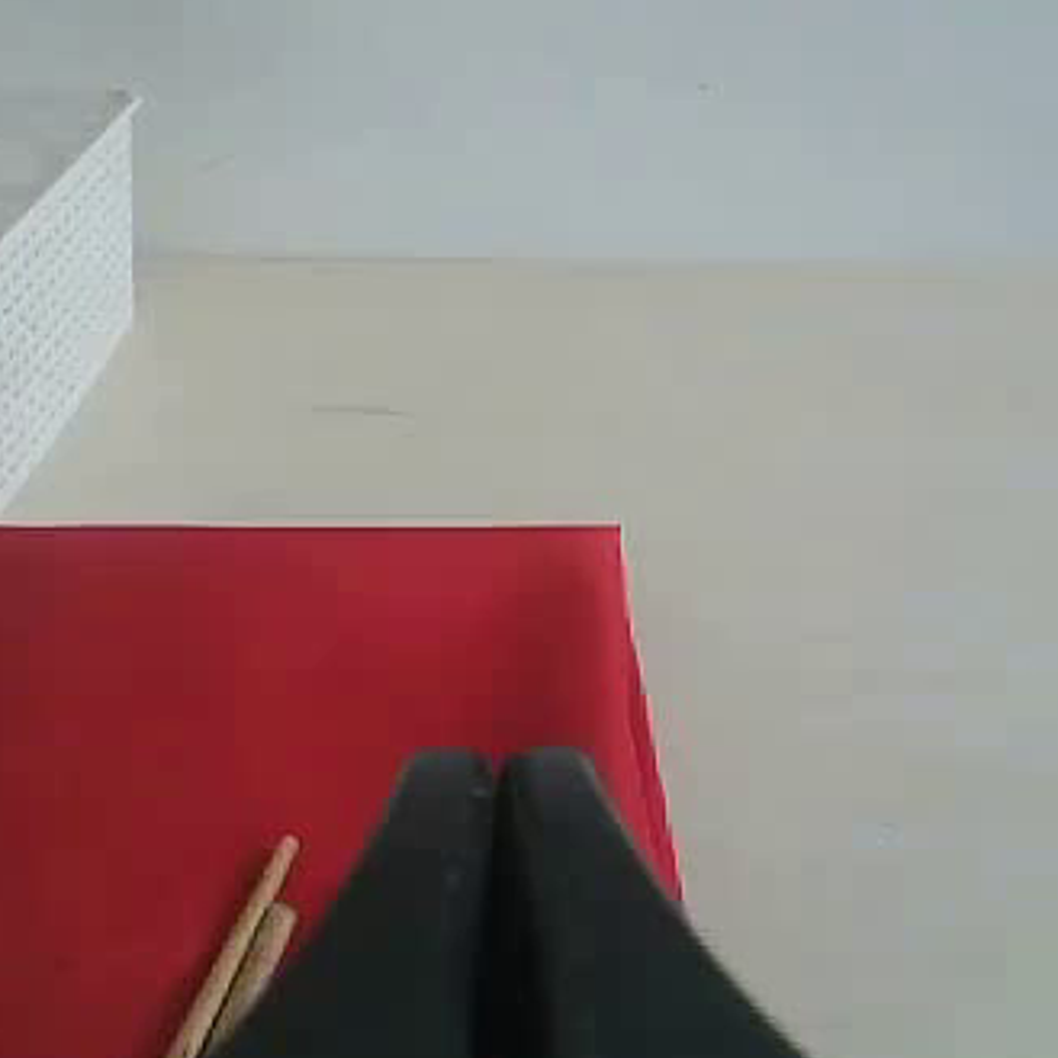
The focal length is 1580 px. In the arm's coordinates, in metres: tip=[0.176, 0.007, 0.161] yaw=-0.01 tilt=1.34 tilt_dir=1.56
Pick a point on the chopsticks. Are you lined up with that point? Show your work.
Chopsticks: pixel (229, 956)
Where the gripper would land if lowered straight down: below the picture
Error right in the picture ≈ -0.057 m
Error up in the picture ≈ 0.145 m
Picture right, in the arm's axes = (cos(yaw), sin(yaw)) = (cos(-0.01), sin(-0.01)) = (1.000, -0.010)
Picture up, in the arm's axes = (-sin(yaw), cos(yaw)) = (0.010, 1.000)
Move = error right × picture right + error up × picture up = -0.057 × (1.000, -0.010) + 0.145 × (0.010, 1.000) = (-0.056, 0.146) m
New position = tip + move = (0.176, 0.007) + (-0.056, 0.146) = (0.120, 0.153) m
Length of the move = √((-0.056)² + 0.146²) = 0.156 m
Lined up (within 0.02 m)? 0.156 ≥ 0.02, so no
